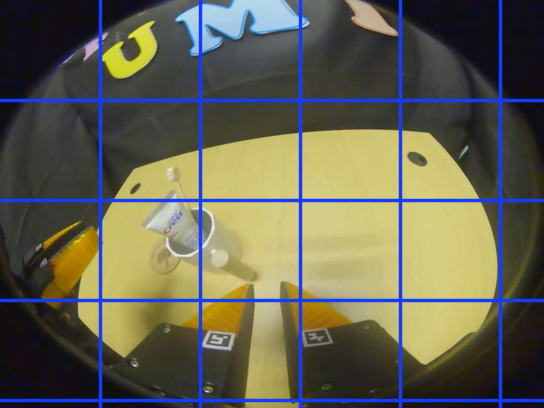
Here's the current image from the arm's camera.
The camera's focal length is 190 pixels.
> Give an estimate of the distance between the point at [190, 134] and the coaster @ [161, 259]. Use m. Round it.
The Euclidean distance from the point at [190, 134] to the coaster @ [161, 259] measures 0.48 meters.
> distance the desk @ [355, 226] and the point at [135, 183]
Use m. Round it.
The segment joining the desk @ [355, 226] and the point at [135, 183] has a length of 0.77 meters.
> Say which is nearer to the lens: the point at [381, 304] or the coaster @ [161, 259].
Between the point at [381, 304] and the coaster @ [161, 259], the lens is nearest to the point at [381, 304].
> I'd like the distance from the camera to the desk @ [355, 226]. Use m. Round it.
The desk @ [355, 226] is at a depth of 0.29 meters.
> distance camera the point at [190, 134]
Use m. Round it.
The scene depth at the point at [190, 134] is 0.56 meters.
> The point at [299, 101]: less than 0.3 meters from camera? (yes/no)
no
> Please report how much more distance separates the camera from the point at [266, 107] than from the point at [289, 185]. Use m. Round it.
The point at [266, 107] is farther from the camera than the point at [289, 185] by 0.07 meters.
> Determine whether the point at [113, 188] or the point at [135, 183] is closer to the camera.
Looking at the point at [113, 188] and the point at [135, 183], what sits nearer the lens is the point at [135, 183].
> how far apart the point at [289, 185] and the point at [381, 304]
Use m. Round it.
The point at [289, 185] and the point at [381, 304] sit about 0.31 meters from each other.
